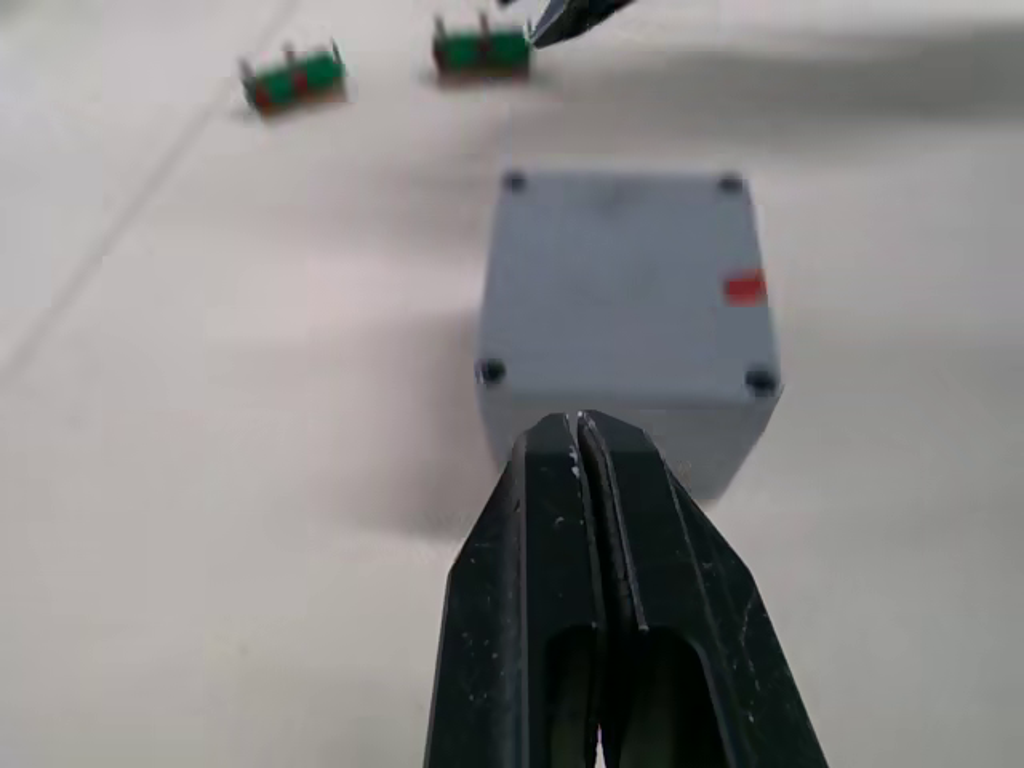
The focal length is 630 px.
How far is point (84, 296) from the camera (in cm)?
25.3
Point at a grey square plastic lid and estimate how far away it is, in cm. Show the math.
Position in the image: (613, 268)
Edge pixels: (487, 284), (727, 290)
Apparent size = sqrt((727 - 487)**2 + (290 - 284)**2) = 240 px
Physical size ~ 6.0 cm
Distance = focal length * physical size / apparent size = 630 * 6.0 / 240 = 15.8 cm
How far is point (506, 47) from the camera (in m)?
0.304
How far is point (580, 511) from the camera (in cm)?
6.8
